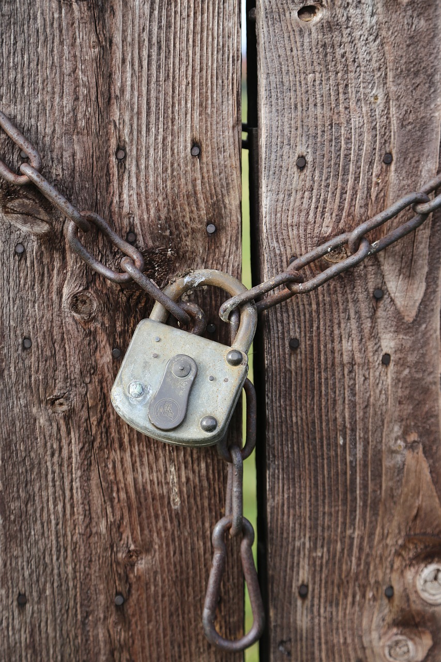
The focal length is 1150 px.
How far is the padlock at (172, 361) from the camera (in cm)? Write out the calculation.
Edges: (223, 272), (158, 440)
Actual span ≈ 9.2 cm
Apparent span = √((223 - 158)² + (440 - 272)²) = 180 px
Depth = focal length × actual span / apparent span = 1150 × 9.2 / 180 = 58.8 cm
